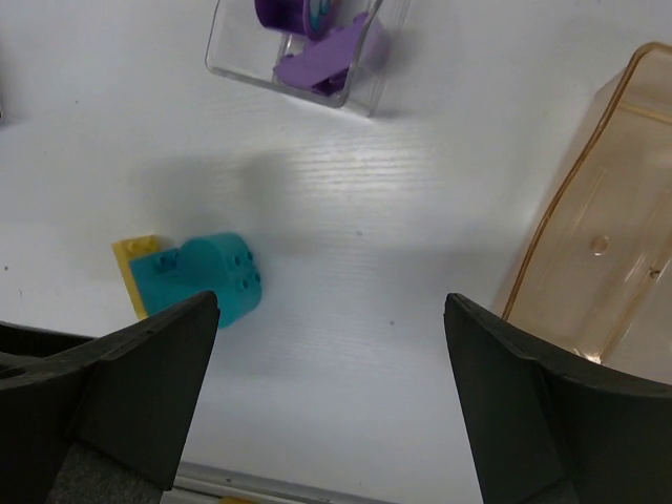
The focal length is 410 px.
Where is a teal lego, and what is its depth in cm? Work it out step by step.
Location: (215, 263)
Endpoints: (143, 306), (254, 266)
Size in pixels = sqrt((254 - 143)^2 + (306 - 266)^2) = 118 px
Actual size: about 8.4 cm
Depth = focal length * actual size / size in pixels = 410 * 8.4 / 118 = 29.2 cm
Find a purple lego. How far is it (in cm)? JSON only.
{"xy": [309, 18], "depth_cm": 21.7}
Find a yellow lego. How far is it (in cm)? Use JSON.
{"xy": [129, 249], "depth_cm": 29.3}
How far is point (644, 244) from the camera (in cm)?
21.9
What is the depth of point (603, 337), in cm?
23.3
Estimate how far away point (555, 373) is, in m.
0.076
